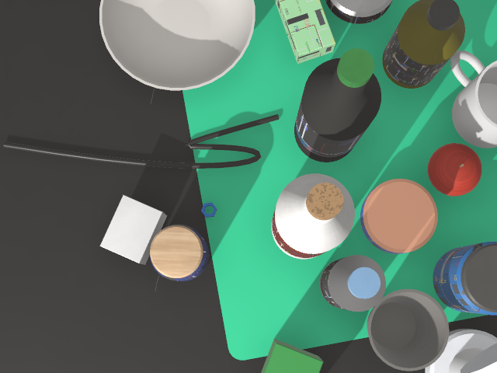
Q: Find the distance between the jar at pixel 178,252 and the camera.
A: Approx. 0.912 m
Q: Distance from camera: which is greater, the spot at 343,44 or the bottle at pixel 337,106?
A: The spot at 343,44
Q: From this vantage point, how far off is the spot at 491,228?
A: Approx. 1.009 m
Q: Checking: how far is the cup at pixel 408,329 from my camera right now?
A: Approx. 0.991 m
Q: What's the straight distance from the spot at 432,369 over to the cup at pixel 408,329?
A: Approx. 0.055 m
